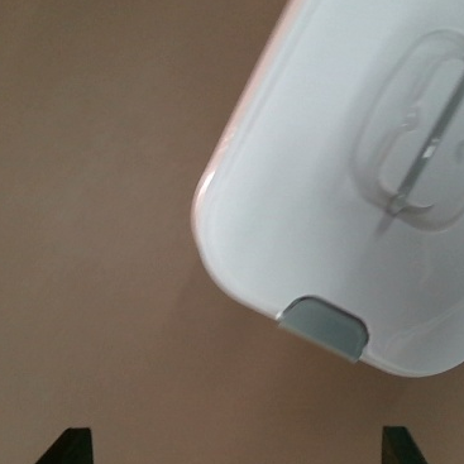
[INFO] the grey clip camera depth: 32.9 cm.
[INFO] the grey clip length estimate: 6.1 cm.
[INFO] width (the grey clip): 2.9 cm.
